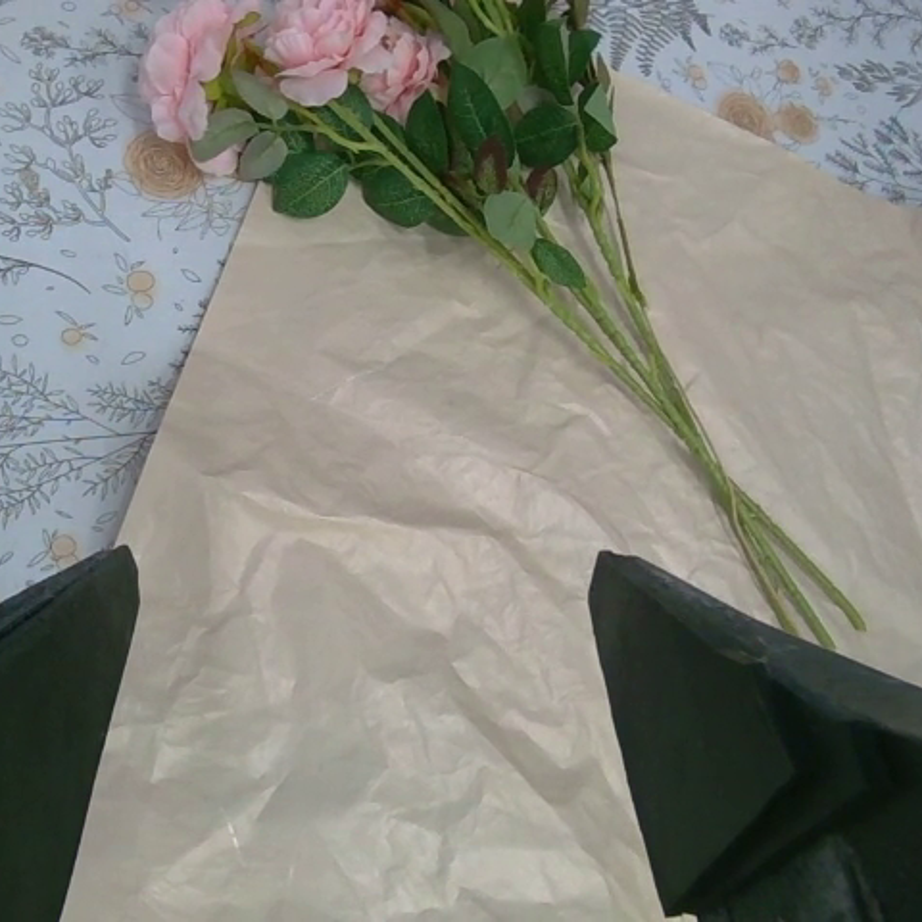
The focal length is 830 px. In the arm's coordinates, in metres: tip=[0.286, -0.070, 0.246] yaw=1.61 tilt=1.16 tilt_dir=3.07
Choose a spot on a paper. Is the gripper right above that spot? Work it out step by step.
Paper: pixel (362, 763)
Where the gripper would land: (242, 646)
Offset right in the image ≈ 0.051 m
Offset up in the image ≈ -0.048 m
Image right, in the arm's axes = (cos(yaw), sin(yaw)) = (cos(1.61), sin(1.61)) = (-0.039, 0.999)
Image up, in the arm's axes = (-sin(yaw), cos(yaw)) = (-0.999, -0.039)
Move = offset right × image right + offset up × image up = 0.051 × (-0.039, 0.999) + (-0.048) × (-0.999, -0.039) = (0.046, 0.053) m
New position = tip + move = (0.286, -0.070) + (0.046, 0.053) = (0.332, -0.017) m
Length of the move = √(0.046² + 0.053²) = 0.070 m
Lined up (within 0.02 m)? 0.070 ≥ 0.02, so no
